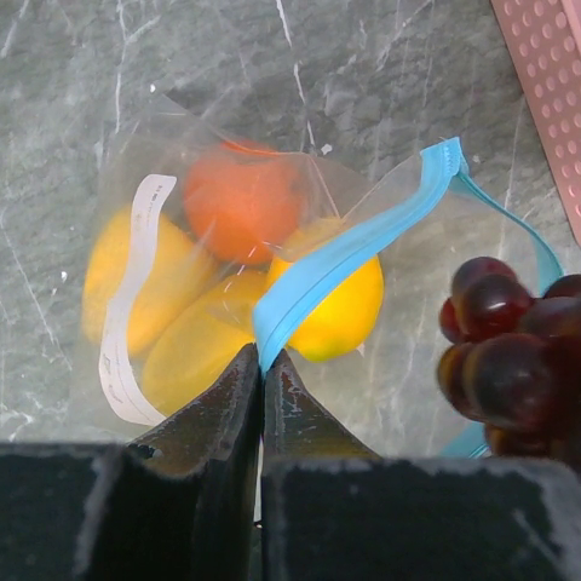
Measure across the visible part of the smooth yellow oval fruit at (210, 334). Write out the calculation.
Real size ≈ 9.2 cm
Edges: (147, 398), (264, 281)
Apparent size = √((264 − 147)² + (398 − 281)²) = 165 px
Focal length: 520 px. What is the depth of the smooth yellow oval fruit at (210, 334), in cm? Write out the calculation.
Distance from the camera = focal length × real size / apparent size = 520 × 9.2 / 165 = 29.0 cm
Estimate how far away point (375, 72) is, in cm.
37.3
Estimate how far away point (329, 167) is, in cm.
37.4
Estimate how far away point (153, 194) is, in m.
0.295
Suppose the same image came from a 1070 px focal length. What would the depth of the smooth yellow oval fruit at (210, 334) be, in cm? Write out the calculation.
Distance from the camera = focal length × real size / apparent size = 1070 × 9.2 / 165 = 59.7 cm
